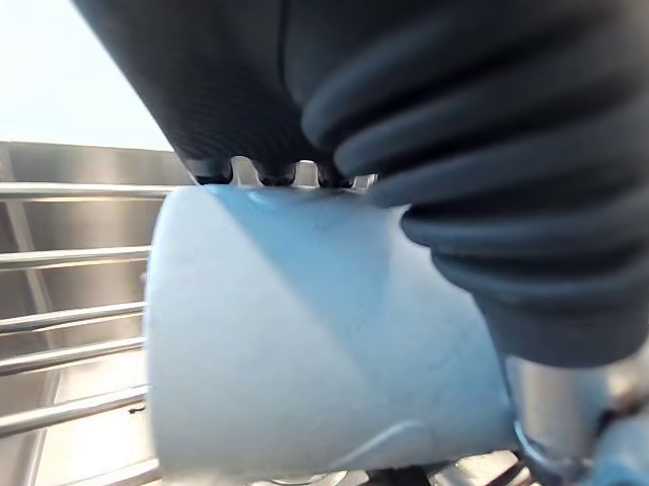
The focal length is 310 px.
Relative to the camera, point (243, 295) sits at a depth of 7.3 centimetres.
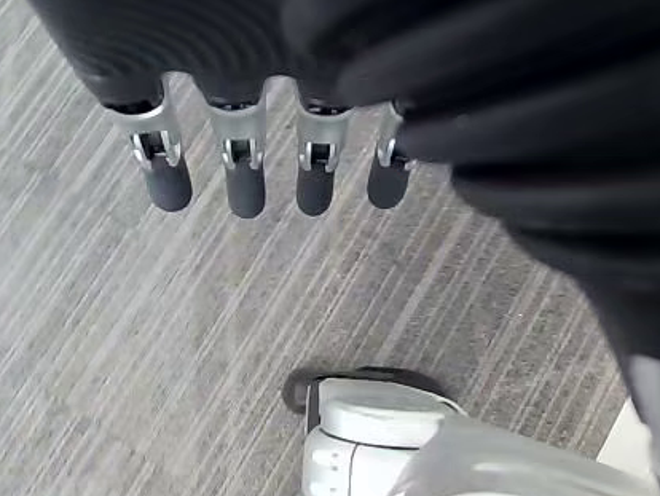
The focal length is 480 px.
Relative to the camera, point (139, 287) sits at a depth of 56.7 centimetres.
